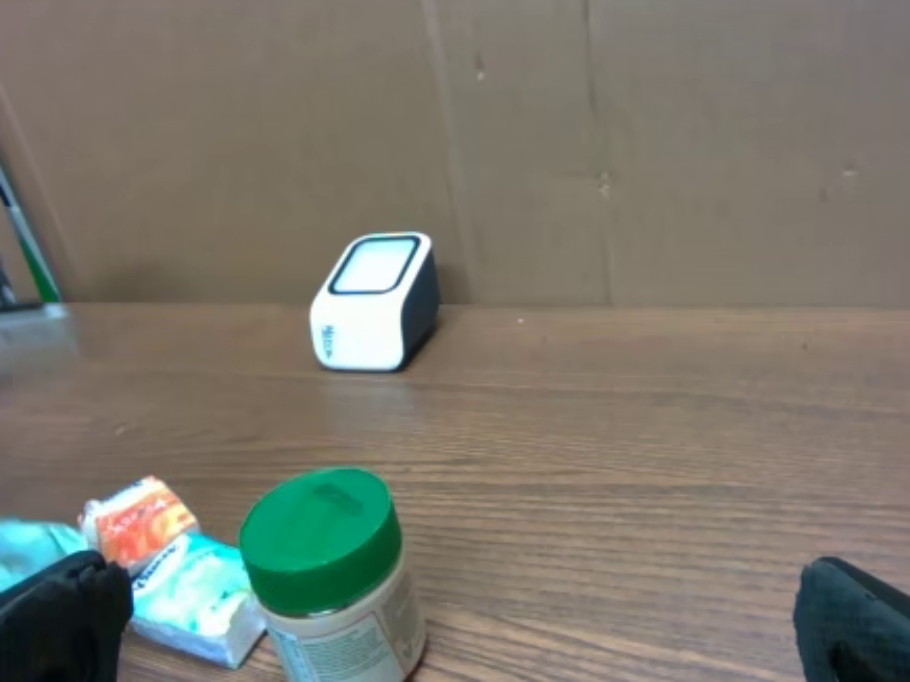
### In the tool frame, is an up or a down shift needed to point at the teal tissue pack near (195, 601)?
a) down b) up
a

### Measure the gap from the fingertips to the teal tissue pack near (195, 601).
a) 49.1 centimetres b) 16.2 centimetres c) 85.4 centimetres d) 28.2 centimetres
d

